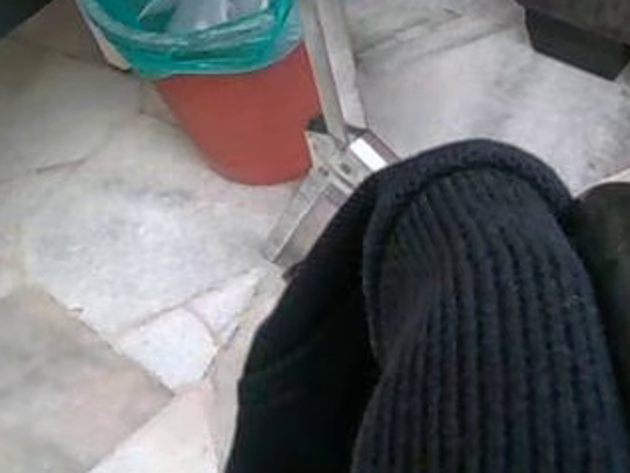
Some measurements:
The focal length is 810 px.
the spot at (160, 254) distance from lens: 0.97 metres.
the spot at (337, 174) distance from lens: 0.61 metres.
the spot at (625, 88) distance from lens: 0.98 metres.
the spot at (557, 354) distance from lens: 0.06 metres.
the spot at (571, 12) distance from lens: 0.93 metres.
the spot at (62, 176) distance from lens: 1.07 metres.
the spot at (158, 76) z distance from camera: 0.81 metres.
